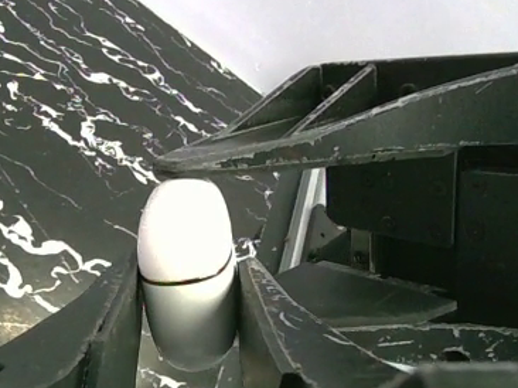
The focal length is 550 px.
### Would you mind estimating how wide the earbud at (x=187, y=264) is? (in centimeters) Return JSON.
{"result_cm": 2.2}

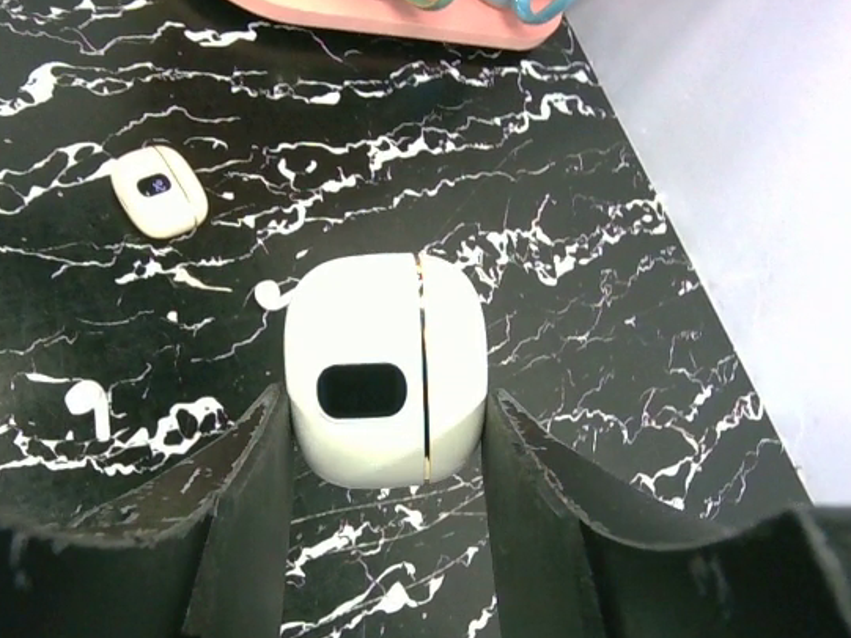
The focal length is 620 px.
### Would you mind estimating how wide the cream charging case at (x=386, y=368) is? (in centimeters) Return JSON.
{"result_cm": 4.3}

